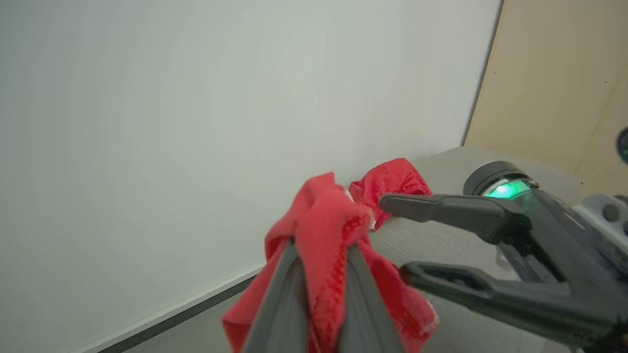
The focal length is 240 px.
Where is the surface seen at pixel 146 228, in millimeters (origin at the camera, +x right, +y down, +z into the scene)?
(-368, 88, 514)

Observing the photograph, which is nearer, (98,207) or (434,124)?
(98,207)

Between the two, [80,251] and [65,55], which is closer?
[65,55]

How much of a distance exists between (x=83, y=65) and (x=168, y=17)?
0.541 ft

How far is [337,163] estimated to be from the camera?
0.845m

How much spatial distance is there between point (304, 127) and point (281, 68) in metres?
0.172

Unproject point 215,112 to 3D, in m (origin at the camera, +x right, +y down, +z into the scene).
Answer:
(-0.221, -0.169, 0.530)

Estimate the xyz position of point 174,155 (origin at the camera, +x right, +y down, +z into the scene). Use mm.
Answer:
(-298, -70, 504)

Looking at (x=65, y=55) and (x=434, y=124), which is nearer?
(x=65, y=55)

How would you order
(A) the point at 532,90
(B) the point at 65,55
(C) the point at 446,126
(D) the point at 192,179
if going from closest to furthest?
(B) the point at 65,55
(D) the point at 192,179
(A) the point at 532,90
(C) the point at 446,126

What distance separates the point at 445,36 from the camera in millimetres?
1004

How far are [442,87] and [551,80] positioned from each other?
1.437ft

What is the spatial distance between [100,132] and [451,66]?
4.410ft

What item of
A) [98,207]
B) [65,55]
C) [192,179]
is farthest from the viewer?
[192,179]

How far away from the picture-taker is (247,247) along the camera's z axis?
0.713 m

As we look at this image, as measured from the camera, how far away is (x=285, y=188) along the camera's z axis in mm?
731

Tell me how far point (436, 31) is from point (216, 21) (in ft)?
2.938

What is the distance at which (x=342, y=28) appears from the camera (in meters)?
0.670

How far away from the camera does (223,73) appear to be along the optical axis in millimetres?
514

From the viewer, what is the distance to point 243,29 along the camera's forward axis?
20.07 inches

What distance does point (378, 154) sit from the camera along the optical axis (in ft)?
3.230

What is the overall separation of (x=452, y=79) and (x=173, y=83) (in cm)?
124.1

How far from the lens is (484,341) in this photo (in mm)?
386
